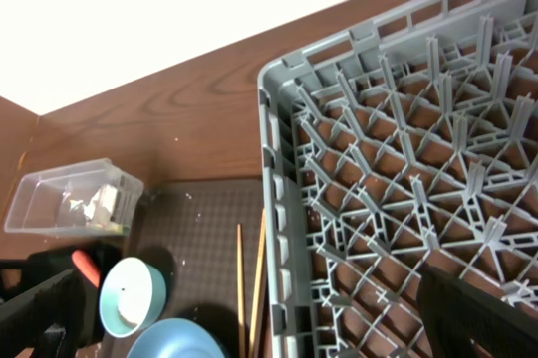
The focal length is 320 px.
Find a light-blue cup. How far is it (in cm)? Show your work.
Location: (132, 274)
Opposite edges: (113, 335), (148, 264)
Apparent size = sqrt((148 - 113)^2 + (335 - 264)^2) = 79 px
Physical size: about 12.7 cm
Distance from the camera = focal length * physical size / apparent size = 320 * 12.7 / 79 = 51.4 cm
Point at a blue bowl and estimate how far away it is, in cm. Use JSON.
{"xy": [175, 338], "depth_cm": 47.6}
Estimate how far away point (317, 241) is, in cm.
42.5
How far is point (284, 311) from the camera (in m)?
0.34
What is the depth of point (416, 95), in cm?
41.8
